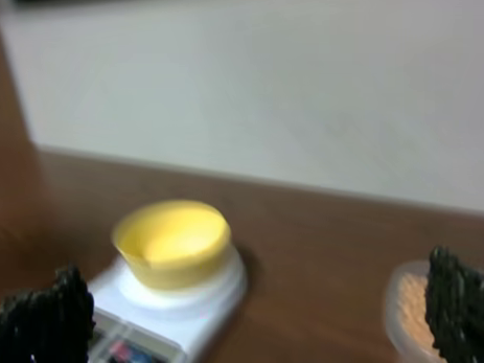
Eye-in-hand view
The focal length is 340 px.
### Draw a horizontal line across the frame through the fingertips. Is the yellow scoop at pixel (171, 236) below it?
No.

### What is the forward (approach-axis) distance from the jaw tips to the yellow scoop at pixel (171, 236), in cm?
Roughly 27.5 centimeters.

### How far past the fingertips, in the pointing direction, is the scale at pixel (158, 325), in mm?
Roughly 167 millimeters.

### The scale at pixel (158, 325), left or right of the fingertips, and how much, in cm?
Something like 9.0 centimeters left.

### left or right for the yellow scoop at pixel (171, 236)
Left, I think.

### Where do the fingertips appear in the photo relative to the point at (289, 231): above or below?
In the photo, the fingertips are below the point at (289, 231).

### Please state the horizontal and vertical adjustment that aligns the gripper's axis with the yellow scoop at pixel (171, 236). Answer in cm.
You'd move 9.6 centimeters left and 17.4 centimeters down.

